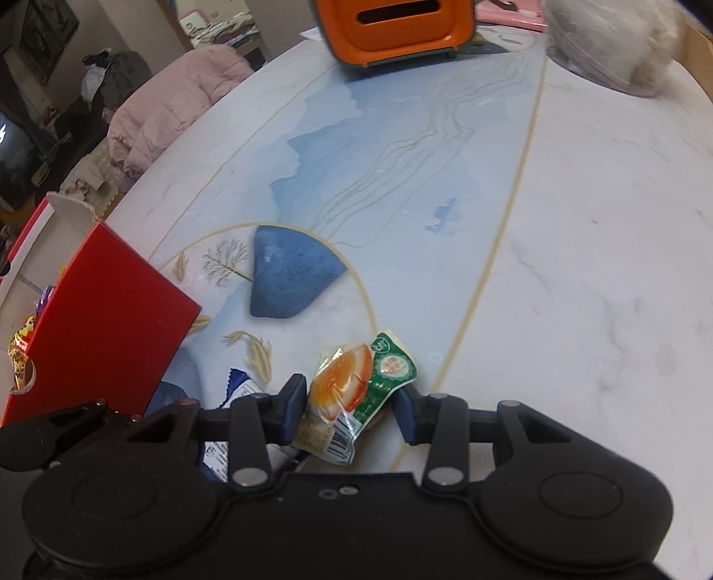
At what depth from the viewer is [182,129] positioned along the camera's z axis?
2.291 ft

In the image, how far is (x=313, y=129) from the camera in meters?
0.31

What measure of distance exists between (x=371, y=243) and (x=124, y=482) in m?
0.20

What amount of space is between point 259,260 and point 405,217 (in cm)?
11.0

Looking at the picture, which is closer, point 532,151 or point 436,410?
point 436,410

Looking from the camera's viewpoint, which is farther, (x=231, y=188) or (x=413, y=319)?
(x=231, y=188)

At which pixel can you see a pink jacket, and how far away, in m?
(178, 98), 0.717 m

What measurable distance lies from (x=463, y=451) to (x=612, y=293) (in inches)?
6.45

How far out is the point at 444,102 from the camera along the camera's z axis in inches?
10.89

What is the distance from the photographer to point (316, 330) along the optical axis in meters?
0.20

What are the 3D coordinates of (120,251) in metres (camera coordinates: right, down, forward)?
(-0.135, -0.030, 0.160)

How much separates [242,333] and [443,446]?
0.17 meters

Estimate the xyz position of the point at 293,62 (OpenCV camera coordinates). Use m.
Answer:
(-0.093, -0.403, 0.443)

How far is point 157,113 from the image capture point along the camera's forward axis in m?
0.72

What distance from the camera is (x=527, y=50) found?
307mm

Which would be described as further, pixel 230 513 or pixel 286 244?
pixel 286 244

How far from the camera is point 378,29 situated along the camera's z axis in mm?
283

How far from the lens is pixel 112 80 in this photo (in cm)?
112.3
